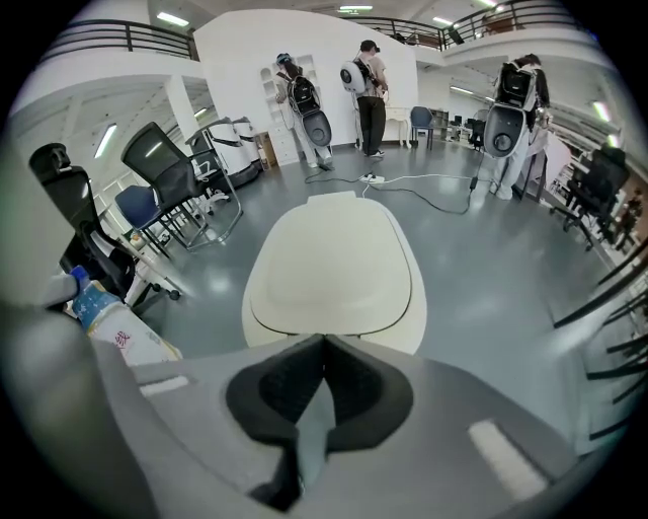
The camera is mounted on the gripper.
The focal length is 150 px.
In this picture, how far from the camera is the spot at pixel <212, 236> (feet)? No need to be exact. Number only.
4
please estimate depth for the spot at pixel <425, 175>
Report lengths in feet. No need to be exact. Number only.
4
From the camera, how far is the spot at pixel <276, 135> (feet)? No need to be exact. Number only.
7
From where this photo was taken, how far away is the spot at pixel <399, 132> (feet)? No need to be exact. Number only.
8
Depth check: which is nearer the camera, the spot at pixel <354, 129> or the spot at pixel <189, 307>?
spot at pixel <189, 307>
